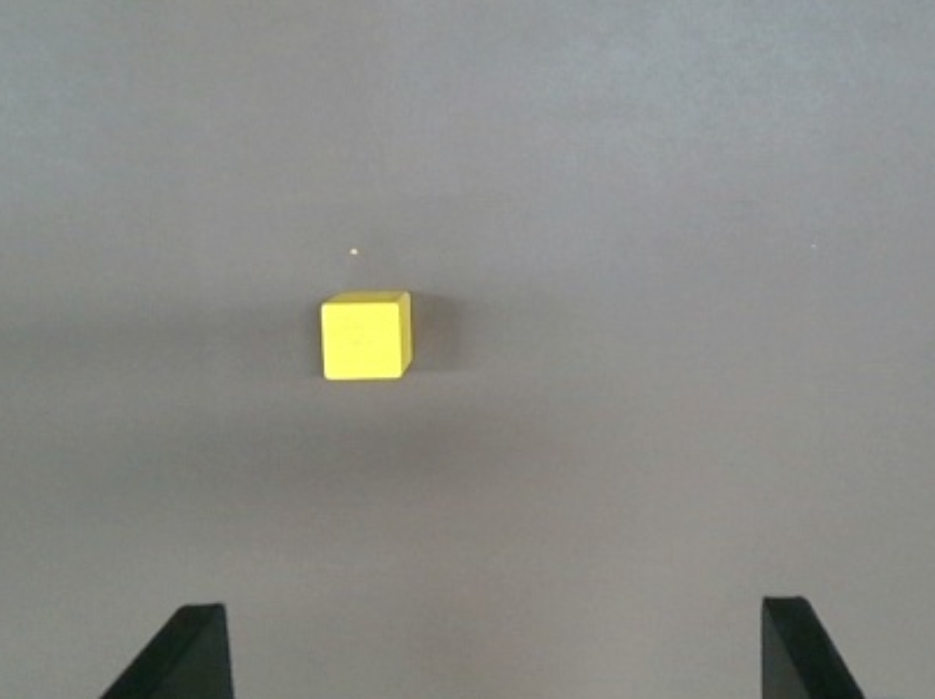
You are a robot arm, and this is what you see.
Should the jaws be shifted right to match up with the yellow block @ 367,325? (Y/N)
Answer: N
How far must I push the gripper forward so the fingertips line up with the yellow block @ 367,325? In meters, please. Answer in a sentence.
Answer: The yellow block @ 367,325 lies ahead of the gripper tips, along the gripper axis, by 0.399 meters.
